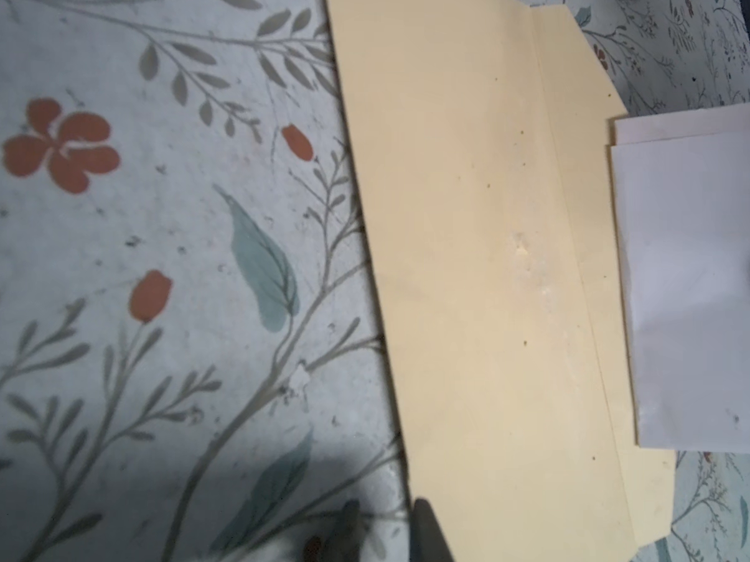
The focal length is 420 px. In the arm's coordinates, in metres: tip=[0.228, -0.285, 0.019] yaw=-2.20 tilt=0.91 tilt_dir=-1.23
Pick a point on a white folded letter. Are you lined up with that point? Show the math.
White folded letter: at (724, 314)
Spot straight below the gripper: (361, 520)
Error right in the picture ~ 0.149 m
Error up in the picture ~ 0.055 m
Picture right, in the arm's axes = (cos(yaw), sin(yaw)) = (cos(-2.20), sin(-2.20)) = (-0.589, -0.808)
Picture up, in the arm's axes = (-sin(yaw), cos(yaw)) = (0.808, -0.589)
Move = error right * picture right + error up * picture up = 0.149 * (-0.589, -0.808) + 0.055 * (0.808, -0.589) = (-0.043, -0.153) m
Target = tip + move = (0.228, -0.285) + (-0.043, -0.153) = (0.185, -0.438) m
Distance to move = sqrt((-0.043)**2 + (-0.153)**2) = 0.159 m
Lined up (within 0.02 m)? 0.159 >= 0.02, so no
